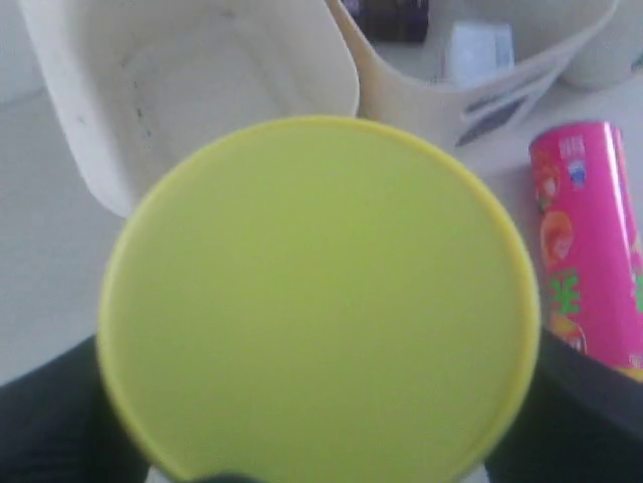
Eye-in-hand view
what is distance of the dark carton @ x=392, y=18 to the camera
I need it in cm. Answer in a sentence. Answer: The range from the camera to the dark carton @ x=392, y=18 is 45.4 cm.
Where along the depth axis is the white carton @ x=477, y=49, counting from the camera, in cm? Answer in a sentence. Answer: The depth of the white carton @ x=477, y=49 is 38.6 cm.
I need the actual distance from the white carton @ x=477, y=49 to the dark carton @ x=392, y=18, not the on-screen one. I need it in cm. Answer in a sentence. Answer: The actual distance between the white carton @ x=477, y=49 and the dark carton @ x=392, y=18 is close to 10.2 cm.
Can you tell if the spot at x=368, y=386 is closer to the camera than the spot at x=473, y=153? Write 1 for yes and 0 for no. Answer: 1
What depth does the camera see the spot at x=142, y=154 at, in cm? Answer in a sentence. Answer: The spot at x=142, y=154 sits 45.1 cm from the camera.
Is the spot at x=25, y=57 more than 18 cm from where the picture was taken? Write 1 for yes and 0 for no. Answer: 1
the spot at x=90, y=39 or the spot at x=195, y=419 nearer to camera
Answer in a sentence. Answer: Of the spot at x=90, y=39 and the spot at x=195, y=419, the one in front from the camera's view is the spot at x=195, y=419.
